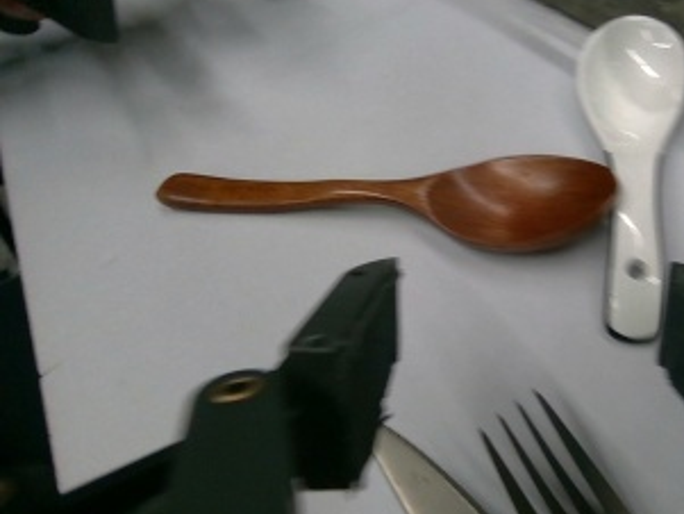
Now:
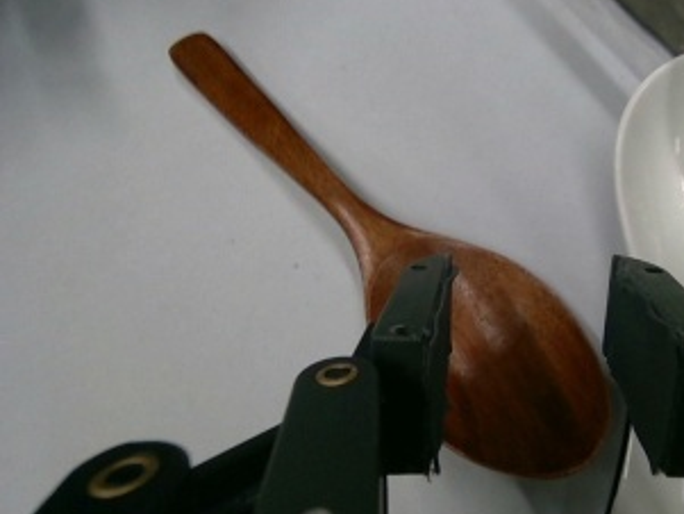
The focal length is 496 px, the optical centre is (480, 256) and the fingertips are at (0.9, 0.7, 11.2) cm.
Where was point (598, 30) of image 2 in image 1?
[555, 33]
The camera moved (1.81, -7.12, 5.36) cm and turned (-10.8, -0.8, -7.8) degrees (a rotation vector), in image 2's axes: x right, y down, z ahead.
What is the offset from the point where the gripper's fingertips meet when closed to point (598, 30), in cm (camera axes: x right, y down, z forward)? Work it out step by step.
Match in image 1: (555, 33)
Lens distortion: small
With the camera's turn undone = (555, 33) rotated by (10.8, 0.8, 7.8) degrees = (611, -77)
Shift in y = -77 − 30 = -107 px
Pixels from centre = -77 − 256 = -333 px
Depth = (focal length × move down − pixels from centre × move ahead) / shift = (496 × (-7.12) − (-333) × 5.36) / (-107) = (-3531.52 − (-1784.88)) / (-107) = -1746.64 / (-107) = 16.3 cm
Right of the camera = (x − centre x) × depth / focal length = (598 − 480) × 16.3 / 496 = 3.9 cm
Down from the camera = (y − centre y) × depth / focal length = (30 − 256) × 16.3 / 496 = -7.4 cm
From the fingertips = (right, down, depth) − fingertips = (3.9, -7.4, 16.3) − (0.9, 0.7, 11.2) = (3.0, -8.1, 5.1) cm
Between the fingers? no
